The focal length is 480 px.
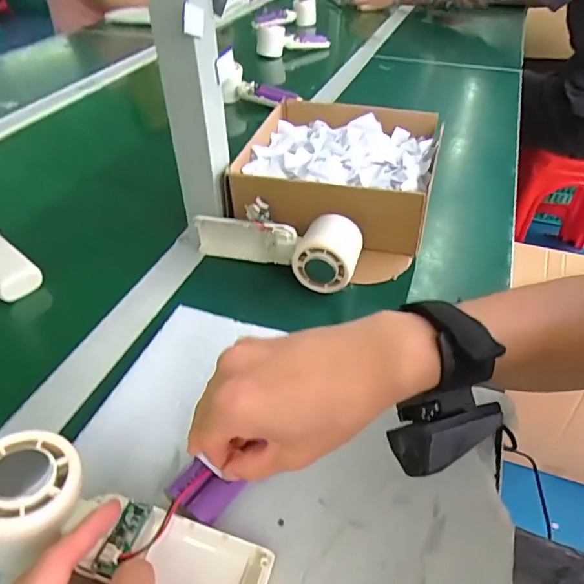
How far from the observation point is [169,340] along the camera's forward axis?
1.306 feet

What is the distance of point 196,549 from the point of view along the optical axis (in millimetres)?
270

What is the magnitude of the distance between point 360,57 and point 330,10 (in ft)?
1.738

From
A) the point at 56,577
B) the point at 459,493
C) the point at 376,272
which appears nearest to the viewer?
the point at 56,577

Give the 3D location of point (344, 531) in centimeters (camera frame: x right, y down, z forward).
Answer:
(3.1, 14.1, 28.4)

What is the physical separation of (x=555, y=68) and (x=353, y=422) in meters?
1.536

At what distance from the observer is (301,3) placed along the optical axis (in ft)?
3.956

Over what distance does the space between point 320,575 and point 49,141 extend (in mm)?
674

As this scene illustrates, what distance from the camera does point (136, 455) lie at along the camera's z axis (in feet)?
1.057

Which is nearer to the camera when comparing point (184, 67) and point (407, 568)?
point (407, 568)

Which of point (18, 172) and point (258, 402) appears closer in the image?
point (258, 402)

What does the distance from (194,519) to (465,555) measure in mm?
157

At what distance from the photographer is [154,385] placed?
1.193 ft

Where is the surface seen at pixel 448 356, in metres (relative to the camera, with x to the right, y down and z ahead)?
(0.084, 0.035, 0.258)

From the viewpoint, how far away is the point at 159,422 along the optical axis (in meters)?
0.340

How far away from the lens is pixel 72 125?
0.687 m

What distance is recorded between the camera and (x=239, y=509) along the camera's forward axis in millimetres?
299

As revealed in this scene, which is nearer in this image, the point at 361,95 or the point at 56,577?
the point at 56,577

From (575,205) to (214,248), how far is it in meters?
1.568

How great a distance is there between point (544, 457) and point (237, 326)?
95.6cm

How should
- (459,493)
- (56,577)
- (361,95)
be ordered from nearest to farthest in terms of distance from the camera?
(56,577) → (459,493) → (361,95)

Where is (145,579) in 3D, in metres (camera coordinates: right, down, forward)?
(-0.068, 0.133, 0.223)

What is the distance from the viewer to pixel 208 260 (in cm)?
49.1
